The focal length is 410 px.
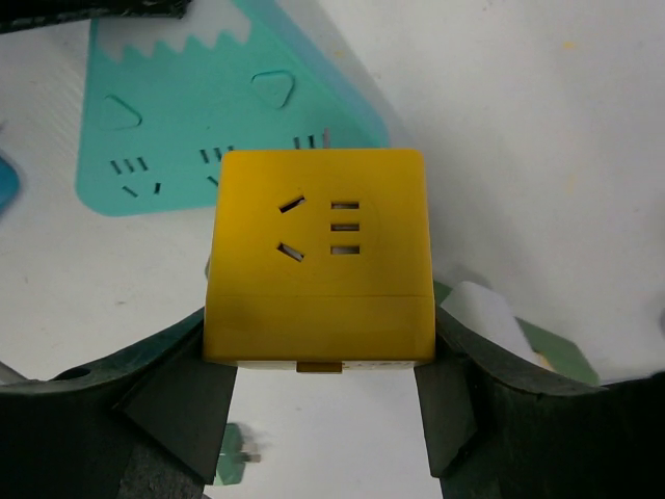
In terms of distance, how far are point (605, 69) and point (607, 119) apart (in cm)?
2.5

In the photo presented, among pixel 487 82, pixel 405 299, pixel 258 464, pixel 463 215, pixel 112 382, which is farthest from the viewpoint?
pixel 258 464

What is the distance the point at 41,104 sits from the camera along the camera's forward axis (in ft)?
0.675

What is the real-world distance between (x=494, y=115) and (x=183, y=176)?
6.12 inches

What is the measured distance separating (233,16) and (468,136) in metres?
0.127

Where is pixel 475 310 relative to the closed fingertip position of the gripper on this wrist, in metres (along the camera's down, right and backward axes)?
(0.012, 0.070, -0.048)

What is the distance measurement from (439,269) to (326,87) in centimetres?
13.3

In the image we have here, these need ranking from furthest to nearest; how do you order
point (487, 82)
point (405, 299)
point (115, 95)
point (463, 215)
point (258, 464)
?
point (258, 464), point (463, 215), point (487, 82), point (115, 95), point (405, 299)

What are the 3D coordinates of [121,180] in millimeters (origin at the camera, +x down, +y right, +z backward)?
(-31, -102, -188)

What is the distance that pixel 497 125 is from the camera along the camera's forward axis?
0.686 ft

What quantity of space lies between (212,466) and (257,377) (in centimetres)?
18.6

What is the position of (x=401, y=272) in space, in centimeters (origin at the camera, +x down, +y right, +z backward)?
(0.6, 1.5, -10.2)

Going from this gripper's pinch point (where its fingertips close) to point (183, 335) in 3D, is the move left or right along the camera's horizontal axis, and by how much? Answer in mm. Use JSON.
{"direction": "left", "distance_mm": 33}

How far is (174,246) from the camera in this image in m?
0.244

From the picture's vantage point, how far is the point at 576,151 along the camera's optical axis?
0.215 meters

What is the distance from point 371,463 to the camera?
0.337m

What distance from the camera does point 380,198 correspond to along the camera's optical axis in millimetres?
109

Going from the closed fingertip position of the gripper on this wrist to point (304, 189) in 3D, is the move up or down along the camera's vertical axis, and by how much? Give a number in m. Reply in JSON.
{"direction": "up", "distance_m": 0.034}

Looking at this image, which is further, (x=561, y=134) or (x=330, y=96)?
(x=561, y=134)

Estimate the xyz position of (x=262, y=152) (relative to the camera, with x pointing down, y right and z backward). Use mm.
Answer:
(-26, -22, -113)

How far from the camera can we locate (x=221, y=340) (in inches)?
3.93

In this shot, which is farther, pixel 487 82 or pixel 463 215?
pixel 463 215

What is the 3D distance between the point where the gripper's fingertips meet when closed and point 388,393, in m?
0.178

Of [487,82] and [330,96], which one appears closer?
[330,96]

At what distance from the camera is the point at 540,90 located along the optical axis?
201 millimetres

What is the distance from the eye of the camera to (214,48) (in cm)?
15.0

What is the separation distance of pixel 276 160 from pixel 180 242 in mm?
153
